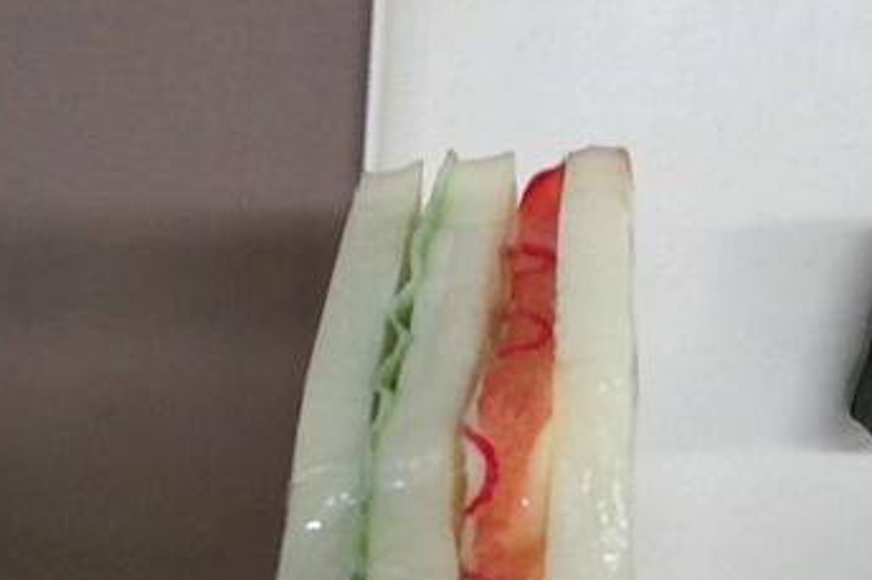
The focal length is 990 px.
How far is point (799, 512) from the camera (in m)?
0.354
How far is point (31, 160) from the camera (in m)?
0.303
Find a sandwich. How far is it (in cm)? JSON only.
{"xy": [455, 571], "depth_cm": 13.3}
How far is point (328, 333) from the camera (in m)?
0.161
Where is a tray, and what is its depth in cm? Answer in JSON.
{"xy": [820, 69], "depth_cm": 31.2}
